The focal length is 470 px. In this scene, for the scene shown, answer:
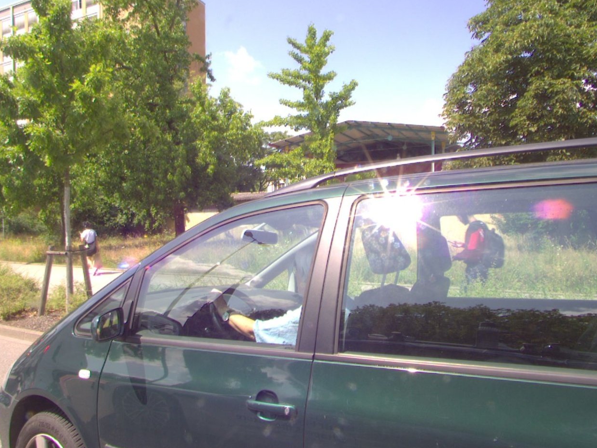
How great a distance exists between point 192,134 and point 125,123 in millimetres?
14154

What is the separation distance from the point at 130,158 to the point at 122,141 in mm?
11195

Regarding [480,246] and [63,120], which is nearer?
[480,246]

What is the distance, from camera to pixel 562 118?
1276 centimetres

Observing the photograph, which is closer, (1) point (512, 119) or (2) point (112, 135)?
(2) point (112, 135)

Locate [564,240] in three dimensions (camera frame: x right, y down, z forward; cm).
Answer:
(76, 5, 139)

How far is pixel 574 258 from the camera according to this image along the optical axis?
4.76 ft

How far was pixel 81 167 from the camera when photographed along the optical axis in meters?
8.66

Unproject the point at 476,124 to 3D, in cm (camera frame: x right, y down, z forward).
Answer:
(545, -292, 1487)

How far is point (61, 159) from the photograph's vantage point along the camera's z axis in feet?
23.7

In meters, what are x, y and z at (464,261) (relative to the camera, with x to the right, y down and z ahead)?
(0.51, 0.11, 1.50)

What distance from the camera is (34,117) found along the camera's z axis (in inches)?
285

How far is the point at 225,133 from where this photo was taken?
60.0 feet

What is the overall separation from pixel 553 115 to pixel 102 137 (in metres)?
11.1

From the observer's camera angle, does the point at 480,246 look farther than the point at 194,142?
No

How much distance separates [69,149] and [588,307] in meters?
7.37

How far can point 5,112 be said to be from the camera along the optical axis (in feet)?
22.7

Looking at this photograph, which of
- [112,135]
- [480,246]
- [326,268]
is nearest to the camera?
[480,246]

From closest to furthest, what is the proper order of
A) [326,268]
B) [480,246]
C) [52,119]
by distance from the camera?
[480,246], [326,268], [52,119]

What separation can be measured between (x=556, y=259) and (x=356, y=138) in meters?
49.1

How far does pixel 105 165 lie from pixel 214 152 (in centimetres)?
508

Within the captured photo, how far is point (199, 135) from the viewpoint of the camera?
64.3 feet

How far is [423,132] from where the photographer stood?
41359 millimetres
